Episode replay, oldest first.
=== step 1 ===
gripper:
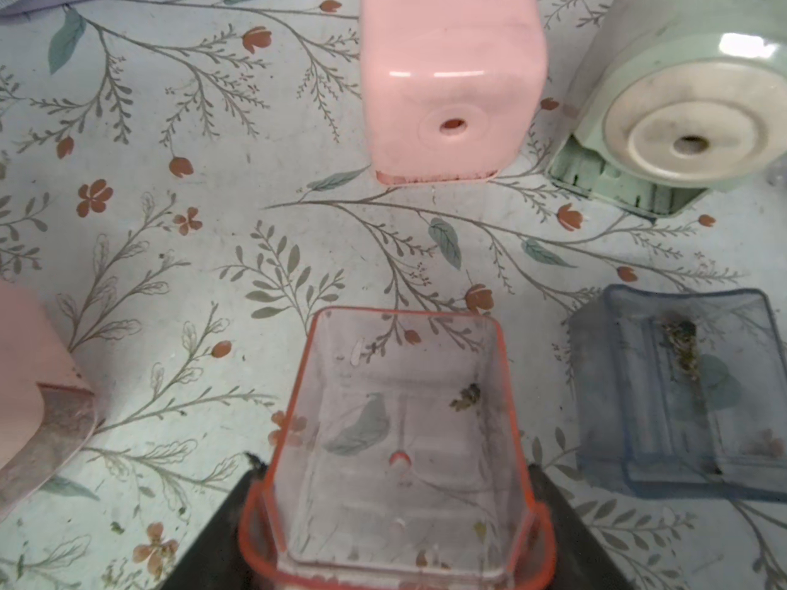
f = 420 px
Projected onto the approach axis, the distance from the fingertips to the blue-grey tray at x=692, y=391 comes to 61 mm.
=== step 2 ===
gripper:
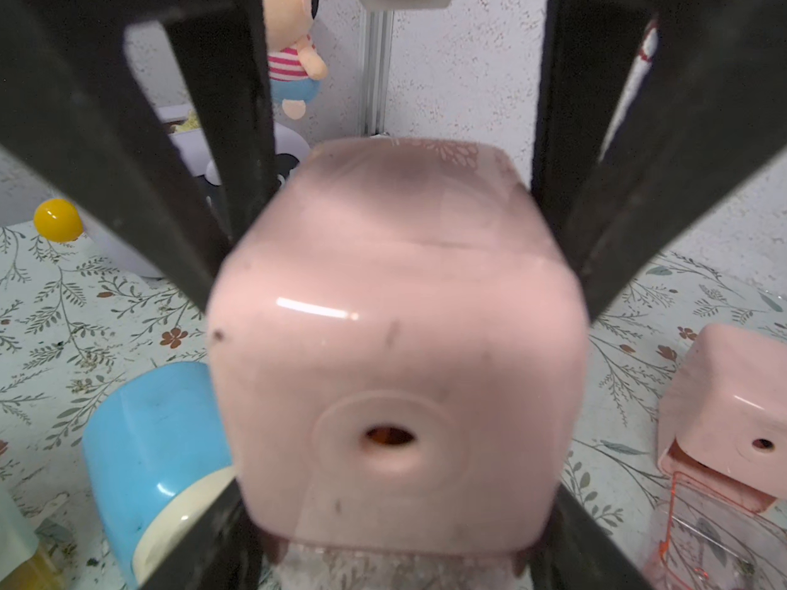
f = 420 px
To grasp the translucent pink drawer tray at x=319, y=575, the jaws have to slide left.
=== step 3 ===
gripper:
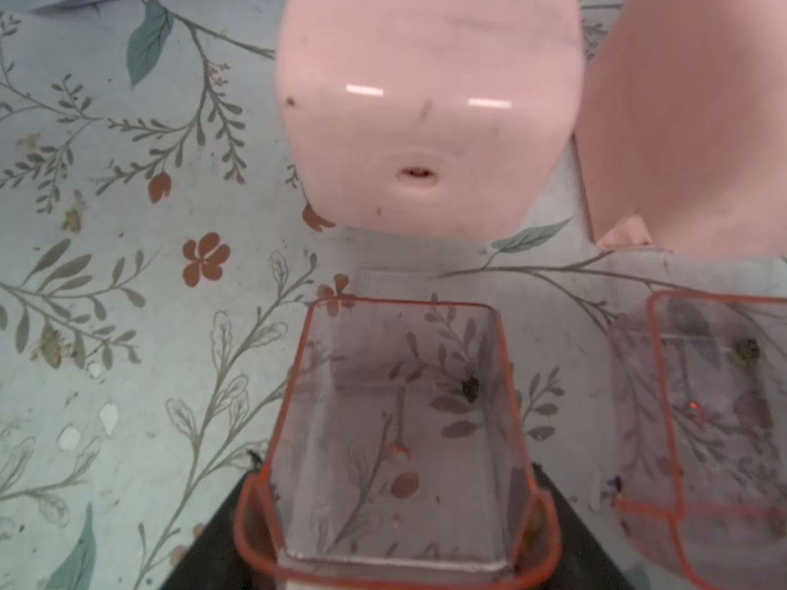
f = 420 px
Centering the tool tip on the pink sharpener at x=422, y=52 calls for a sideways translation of 4 mm to the right.
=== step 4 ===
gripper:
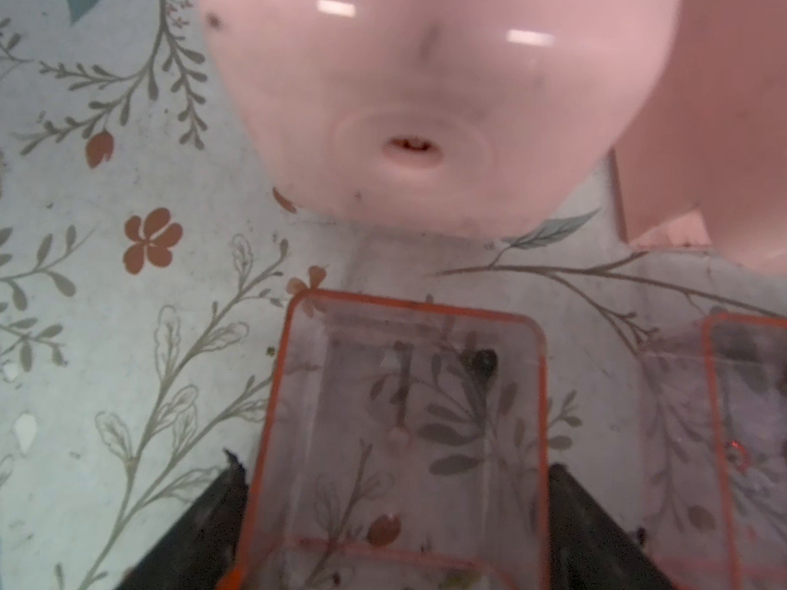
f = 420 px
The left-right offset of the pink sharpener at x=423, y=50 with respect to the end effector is 3 mm to the right.
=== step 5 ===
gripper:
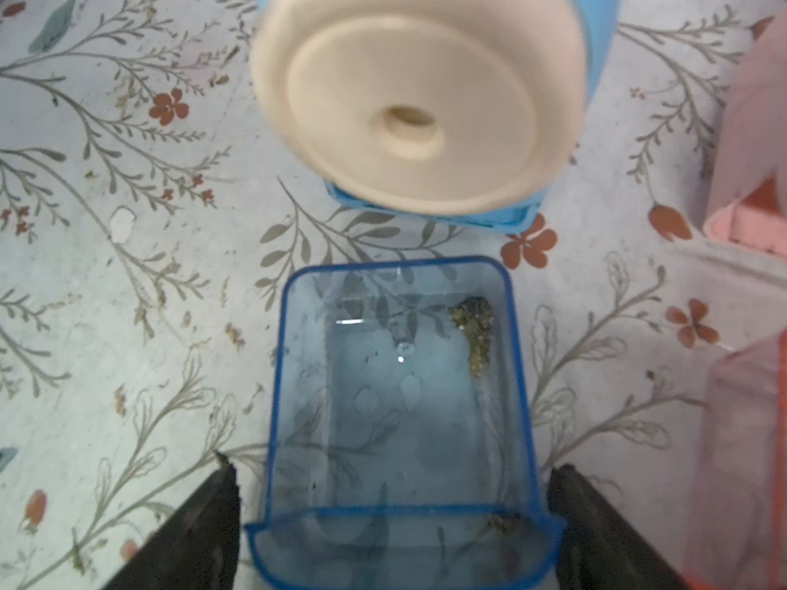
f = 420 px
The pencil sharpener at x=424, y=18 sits 89 mm from the gripper's fingertips.
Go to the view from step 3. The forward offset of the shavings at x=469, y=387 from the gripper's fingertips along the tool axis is 38 mm.
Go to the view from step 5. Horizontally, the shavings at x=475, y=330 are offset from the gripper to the right.
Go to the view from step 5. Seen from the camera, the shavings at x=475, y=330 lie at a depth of 113 mm.
